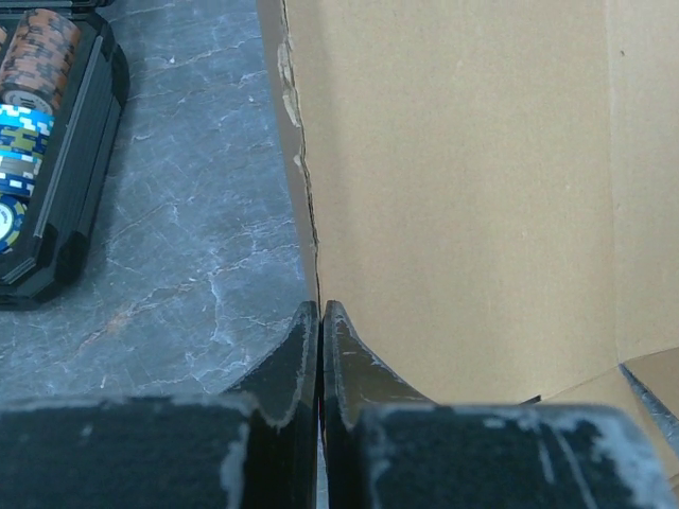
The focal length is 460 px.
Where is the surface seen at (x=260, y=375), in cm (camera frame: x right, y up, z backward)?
(-1.5, -2.3, -8.7)

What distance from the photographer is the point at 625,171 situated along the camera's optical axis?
23.4cm

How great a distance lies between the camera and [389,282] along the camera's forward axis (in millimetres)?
204

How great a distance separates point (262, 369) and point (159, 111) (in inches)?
12.34

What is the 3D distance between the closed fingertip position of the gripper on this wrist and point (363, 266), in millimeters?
50

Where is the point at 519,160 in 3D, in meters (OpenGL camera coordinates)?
(0.082, 0.043, -0.212)

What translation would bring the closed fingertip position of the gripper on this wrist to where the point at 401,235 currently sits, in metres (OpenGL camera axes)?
(0.032, 0.027, -0.051)

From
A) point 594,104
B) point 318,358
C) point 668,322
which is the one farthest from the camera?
point 668,322

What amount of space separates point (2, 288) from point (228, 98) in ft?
0.67

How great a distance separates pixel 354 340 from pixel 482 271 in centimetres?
13.4

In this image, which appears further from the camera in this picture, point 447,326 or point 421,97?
point 447,326

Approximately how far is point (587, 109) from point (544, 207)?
0.05 m

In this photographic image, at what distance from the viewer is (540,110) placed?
0.684 feet

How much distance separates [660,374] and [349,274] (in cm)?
19.4

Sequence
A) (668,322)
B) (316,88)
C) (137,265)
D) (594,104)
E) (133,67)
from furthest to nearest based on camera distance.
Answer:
(133,67), (137,265), (668,322), (594,104), (316,88)

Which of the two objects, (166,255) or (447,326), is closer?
(447,326)

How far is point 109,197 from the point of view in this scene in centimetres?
31.6

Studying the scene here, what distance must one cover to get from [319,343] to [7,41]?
0.34 m

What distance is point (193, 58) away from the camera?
37.0 centimetres

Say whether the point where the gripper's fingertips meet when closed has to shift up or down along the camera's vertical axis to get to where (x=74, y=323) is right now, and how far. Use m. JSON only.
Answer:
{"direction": "down", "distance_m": 0.024}

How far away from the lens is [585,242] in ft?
0.79

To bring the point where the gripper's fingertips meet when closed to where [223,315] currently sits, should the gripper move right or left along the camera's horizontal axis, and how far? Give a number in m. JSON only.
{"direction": "left", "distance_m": 0.066}

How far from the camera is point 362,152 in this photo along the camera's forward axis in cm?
18.2

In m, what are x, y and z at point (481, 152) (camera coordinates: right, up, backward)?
(0.062, 0.045, -0.203)

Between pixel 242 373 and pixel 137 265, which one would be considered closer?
pixel 242 373

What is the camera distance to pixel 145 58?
37.0 cm

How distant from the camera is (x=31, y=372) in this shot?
0.872 ft
